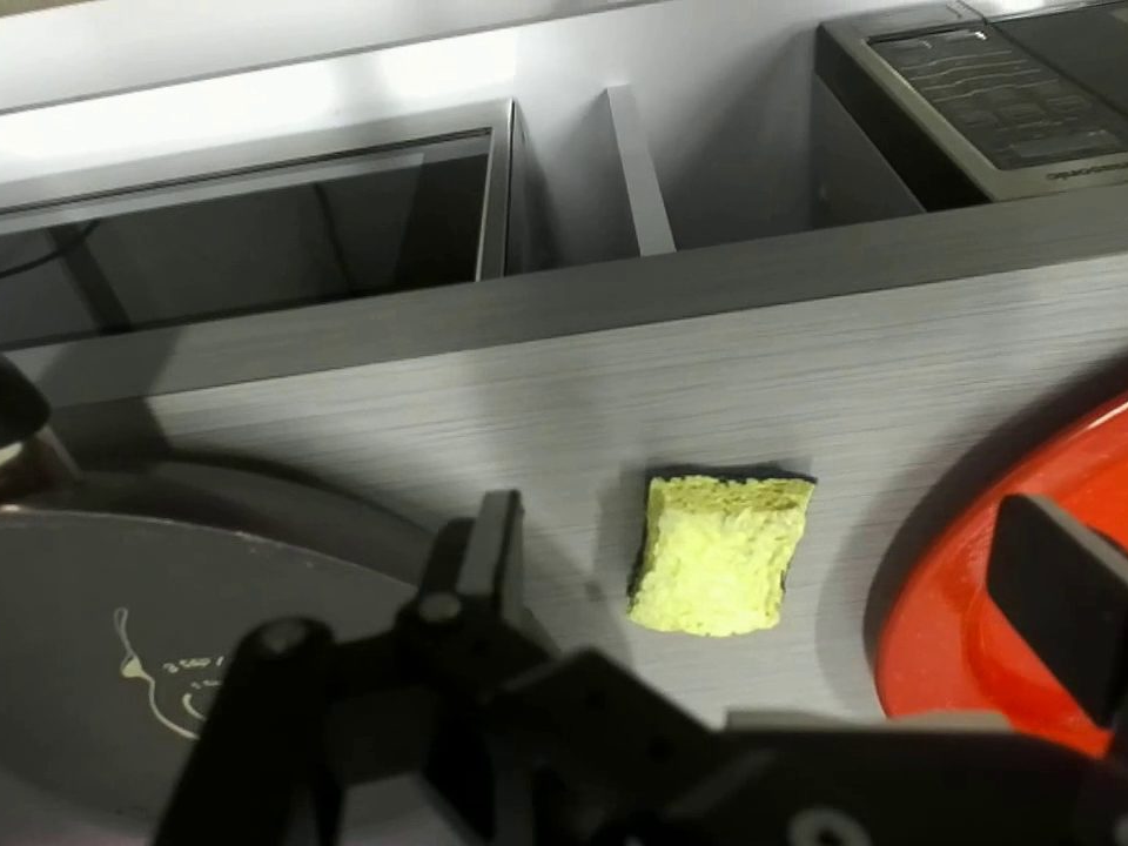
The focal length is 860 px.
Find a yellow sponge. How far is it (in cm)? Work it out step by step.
Position in the image: (726, 524)
Endpoints: (645, 540), (789, 563)
Apparent size = √((789 − 645)² + (563 − 540)²) = 146 px
Actual size ≈ 4.9 cm
Distance = focal length × actual size / apparent size = 860 × 4.9 / 146 = 28.9 cm
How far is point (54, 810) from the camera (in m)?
0.374
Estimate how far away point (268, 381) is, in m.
0.249
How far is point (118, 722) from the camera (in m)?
0.350
